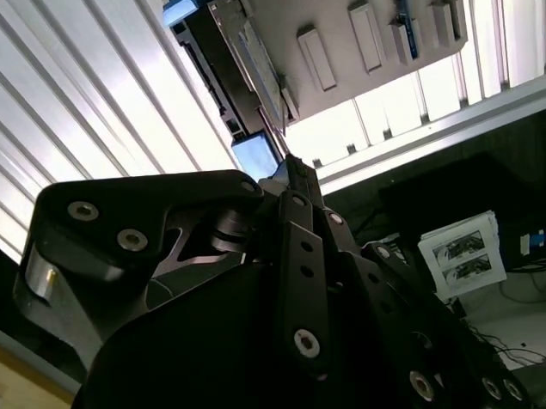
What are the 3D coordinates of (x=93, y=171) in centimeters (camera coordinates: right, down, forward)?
(-20.1, -3.7, 37.7)

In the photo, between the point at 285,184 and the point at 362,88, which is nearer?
the point at 285,184

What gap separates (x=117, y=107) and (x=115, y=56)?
50 millimetres

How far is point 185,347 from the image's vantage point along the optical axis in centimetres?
6.3

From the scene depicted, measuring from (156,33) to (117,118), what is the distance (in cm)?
9.5

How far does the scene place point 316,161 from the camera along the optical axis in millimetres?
375

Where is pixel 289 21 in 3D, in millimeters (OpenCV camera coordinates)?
(14, -157, 288)

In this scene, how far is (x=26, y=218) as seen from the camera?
0.408m

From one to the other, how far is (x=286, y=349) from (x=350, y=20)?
29.7cm

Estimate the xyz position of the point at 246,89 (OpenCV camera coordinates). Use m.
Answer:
(-0.014, -0.060, 0.179)

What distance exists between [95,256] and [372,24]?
0.959 ft

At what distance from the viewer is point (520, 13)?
0.292 meters

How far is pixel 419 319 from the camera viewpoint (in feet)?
0.331

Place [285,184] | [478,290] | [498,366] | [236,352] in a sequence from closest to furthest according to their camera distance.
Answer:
[236,352] < [498,366] < [285,184] < [478,290]

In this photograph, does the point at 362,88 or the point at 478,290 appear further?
the point at 478,290

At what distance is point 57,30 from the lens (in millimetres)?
297

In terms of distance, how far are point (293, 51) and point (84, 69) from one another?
0.197m

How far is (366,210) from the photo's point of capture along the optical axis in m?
1.371

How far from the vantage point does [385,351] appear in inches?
2.86

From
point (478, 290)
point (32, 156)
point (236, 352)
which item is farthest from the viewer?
point (478, 290)

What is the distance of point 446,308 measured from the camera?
0.108m

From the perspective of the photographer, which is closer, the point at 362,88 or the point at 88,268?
the point at 88,268

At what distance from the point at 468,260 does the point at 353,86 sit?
0.937 metres
